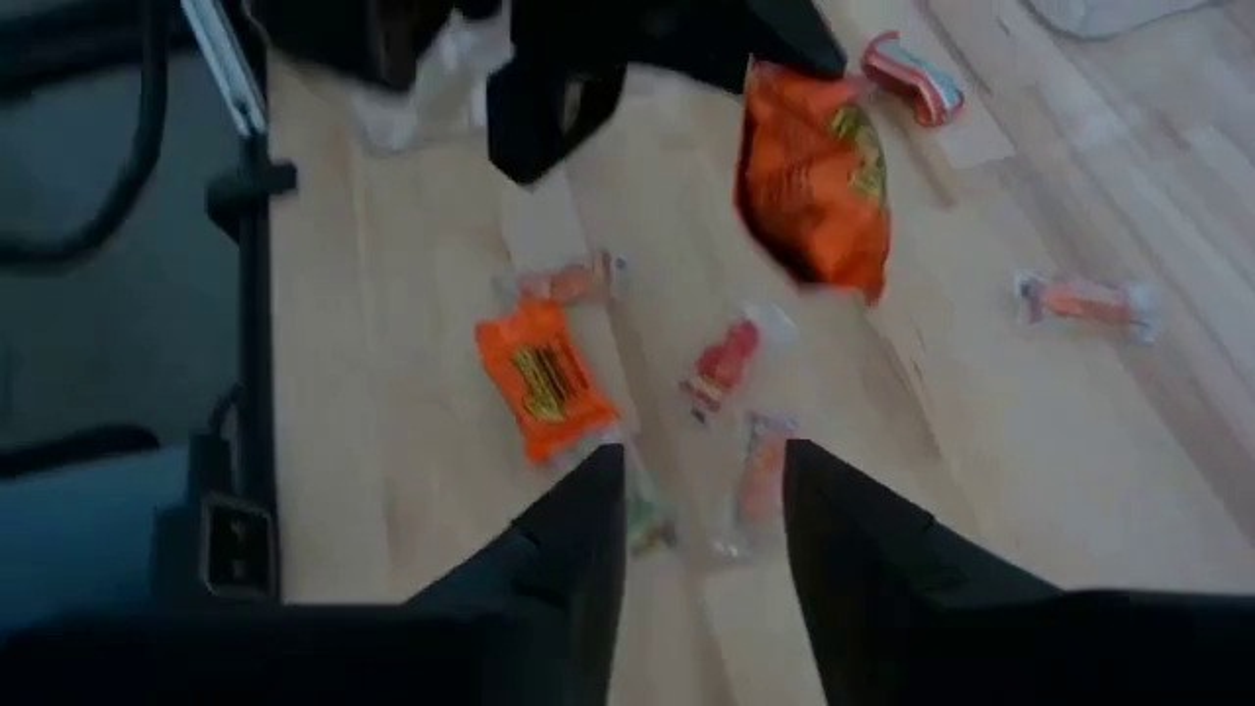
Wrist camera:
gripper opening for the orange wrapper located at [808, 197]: 0.035 metres
